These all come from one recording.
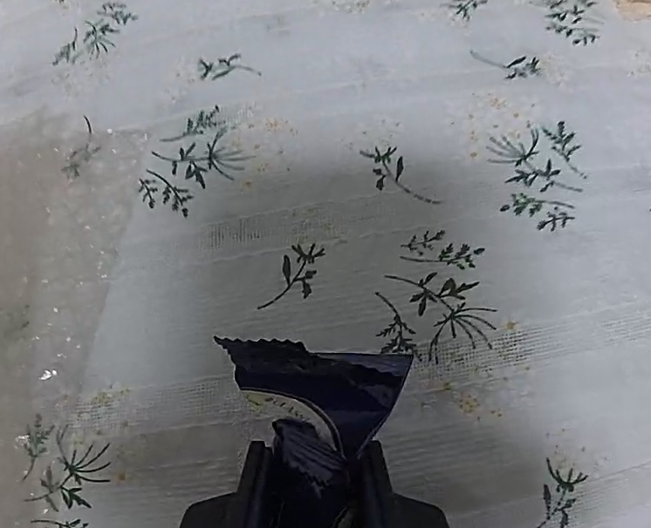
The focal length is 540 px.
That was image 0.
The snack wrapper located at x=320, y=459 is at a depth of 105 millimetres.
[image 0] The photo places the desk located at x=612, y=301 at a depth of 155 millimetres.
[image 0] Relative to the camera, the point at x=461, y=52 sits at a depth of 202 millimetres.
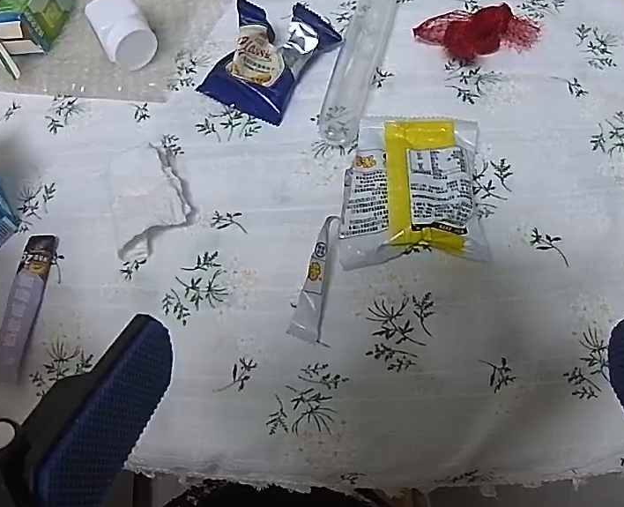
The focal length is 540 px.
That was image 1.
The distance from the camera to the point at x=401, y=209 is 297 millimetres.
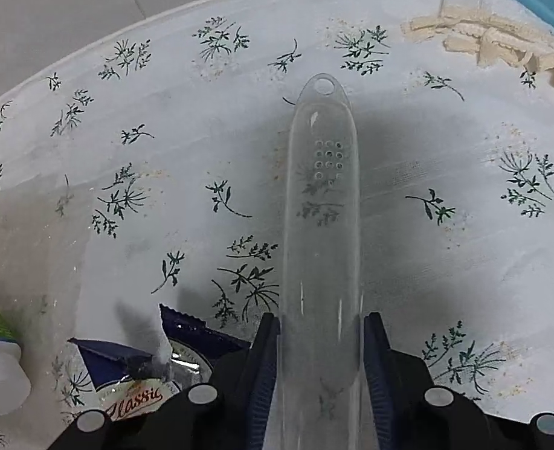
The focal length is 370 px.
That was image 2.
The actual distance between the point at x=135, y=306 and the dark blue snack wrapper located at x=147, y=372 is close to 41 millimetres.
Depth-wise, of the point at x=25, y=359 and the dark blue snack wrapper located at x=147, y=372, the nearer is the dark blue snack wrapper located at x=147, y=372.
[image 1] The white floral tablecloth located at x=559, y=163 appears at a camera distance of 316 millimetres.
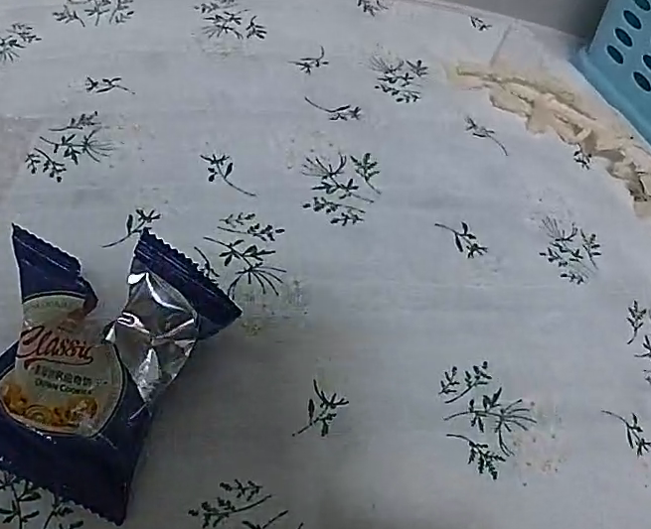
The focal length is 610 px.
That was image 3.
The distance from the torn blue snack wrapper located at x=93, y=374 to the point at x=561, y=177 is 257 millimetres.
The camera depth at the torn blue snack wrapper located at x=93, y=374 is 186 millimetres.
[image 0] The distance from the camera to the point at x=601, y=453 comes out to 137 millimetres.
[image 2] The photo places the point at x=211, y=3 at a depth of 258 millimetres.
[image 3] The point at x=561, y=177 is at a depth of 316 millimetres.
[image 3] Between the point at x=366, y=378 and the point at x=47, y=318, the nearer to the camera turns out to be the point at x=47, y=318.
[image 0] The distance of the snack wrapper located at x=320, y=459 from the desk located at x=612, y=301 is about 110 millimetres.
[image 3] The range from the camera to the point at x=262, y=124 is 288 millimetres.
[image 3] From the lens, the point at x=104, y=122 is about 273 millimetres away.
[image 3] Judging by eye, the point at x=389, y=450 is 206 millimetres from the camera.
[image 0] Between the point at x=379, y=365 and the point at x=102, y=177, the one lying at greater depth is the point at x=102, y=177.
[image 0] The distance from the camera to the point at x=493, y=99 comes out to 190 millimetres.
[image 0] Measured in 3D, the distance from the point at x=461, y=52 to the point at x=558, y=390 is 136 millimetres.
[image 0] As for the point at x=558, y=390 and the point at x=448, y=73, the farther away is the point at x=448, y=73.
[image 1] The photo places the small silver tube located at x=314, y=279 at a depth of 311 millimetres.
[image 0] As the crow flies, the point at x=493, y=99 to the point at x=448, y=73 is 21 millimetres.
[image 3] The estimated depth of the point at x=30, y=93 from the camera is 279 millimetres.
